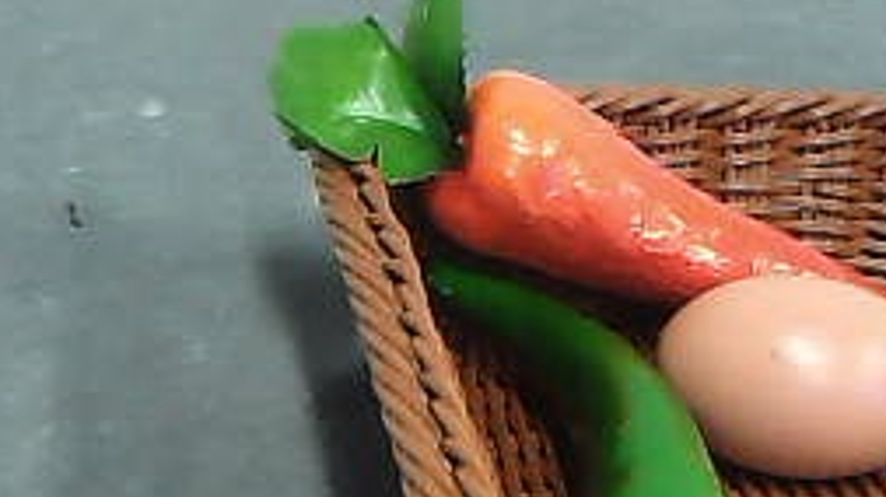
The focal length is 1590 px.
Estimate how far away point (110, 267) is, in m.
0.45
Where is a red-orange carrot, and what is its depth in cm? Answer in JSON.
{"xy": [555, 190], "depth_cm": 35.6}
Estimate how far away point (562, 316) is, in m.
0.36
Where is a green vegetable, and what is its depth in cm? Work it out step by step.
Location: (358, 96)
Edges: (294, 28), (463, 61)
Apparent span = √((463 − 294)² + (61 − 28)²) = 172 px
Actual span ≈ 4.0 cm
Depth = focal length × actual span / apparent span = 1590 × 4.0 / 172 = 37.0 cm
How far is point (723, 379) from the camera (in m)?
0.34
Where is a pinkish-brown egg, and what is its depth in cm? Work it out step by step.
Location: (810, 376)
Edges: (801, 278), (801, 474)
Apparent span = 474 − 278 = 196 px
Actual span ≈ 4.3 cm
Depth = focal length × actual span / apparent span = 1590 × 4.3 / 196 = 34.9 cm
